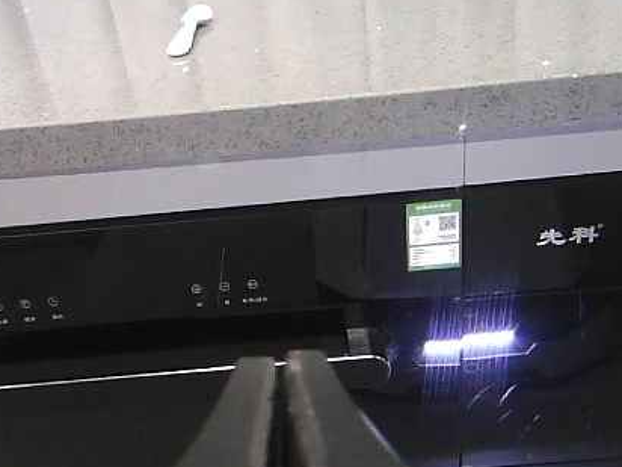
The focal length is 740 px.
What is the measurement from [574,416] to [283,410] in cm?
68.8

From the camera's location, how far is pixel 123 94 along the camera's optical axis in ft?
2.007

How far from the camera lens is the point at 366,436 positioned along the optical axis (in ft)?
0.305

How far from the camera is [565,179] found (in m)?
0.612

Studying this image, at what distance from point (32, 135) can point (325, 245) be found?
250mm

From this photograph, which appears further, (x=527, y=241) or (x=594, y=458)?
(x=594, y=458)

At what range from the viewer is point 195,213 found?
2.004 feet

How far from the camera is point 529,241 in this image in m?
0.639

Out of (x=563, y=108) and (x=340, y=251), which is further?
(x=340, y=251)

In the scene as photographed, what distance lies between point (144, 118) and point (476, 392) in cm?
39.6

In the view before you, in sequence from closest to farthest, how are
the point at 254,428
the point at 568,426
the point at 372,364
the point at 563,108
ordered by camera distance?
the point at 254,428, the point at 563,108, the point at 372,364, the point at 568,426

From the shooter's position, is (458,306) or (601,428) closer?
(458,306)

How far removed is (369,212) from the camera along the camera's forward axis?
2.031 feet

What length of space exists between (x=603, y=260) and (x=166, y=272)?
0.370 metres

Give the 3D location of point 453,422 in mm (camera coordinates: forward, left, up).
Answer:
(731, -135, -180)

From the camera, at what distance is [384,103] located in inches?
22.06

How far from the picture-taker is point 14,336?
0.659 metres

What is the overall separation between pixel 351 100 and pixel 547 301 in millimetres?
260

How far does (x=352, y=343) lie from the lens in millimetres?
663

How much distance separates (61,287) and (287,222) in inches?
8.04

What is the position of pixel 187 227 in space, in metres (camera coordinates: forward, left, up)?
(0.617, 0.102, 0.005)

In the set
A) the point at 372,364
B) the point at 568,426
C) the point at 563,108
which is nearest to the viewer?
the point at 563,108

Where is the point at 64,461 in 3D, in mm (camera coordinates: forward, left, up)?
(725, 239, -221)
